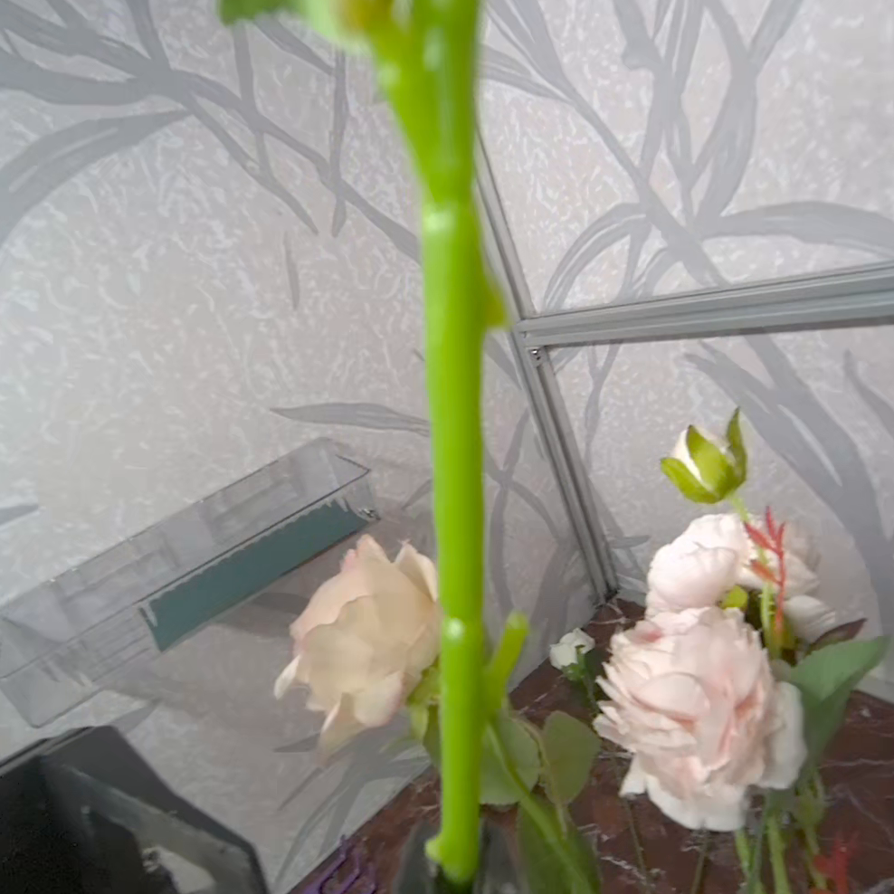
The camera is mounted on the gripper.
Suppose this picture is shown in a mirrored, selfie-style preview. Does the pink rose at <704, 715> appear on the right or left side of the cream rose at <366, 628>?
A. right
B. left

B.

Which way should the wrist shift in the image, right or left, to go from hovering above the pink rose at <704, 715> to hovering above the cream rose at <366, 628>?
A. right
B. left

B.

